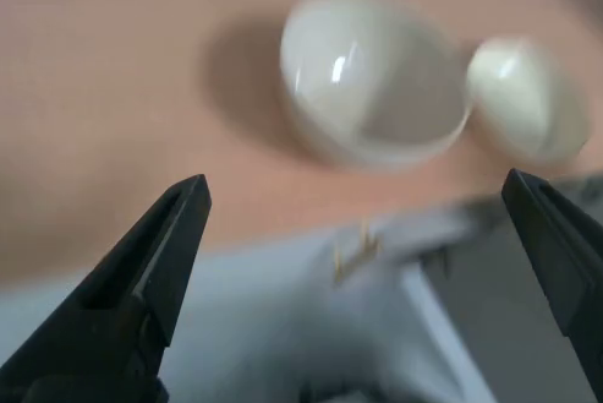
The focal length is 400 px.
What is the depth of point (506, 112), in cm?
40.4
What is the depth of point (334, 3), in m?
0.306
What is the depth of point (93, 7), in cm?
30.2
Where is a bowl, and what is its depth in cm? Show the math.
Pixel: (527, 96)
Opposite edges: (497, 38), (558, 161)
Span in the image = √((558 - 497)² + (161 - 38)²) = 137 px
Physical span ≈ 13.7 cm
Distance = focal length × physical span / span in the image = 400 × 13.7 / 137 = 40.0 cm
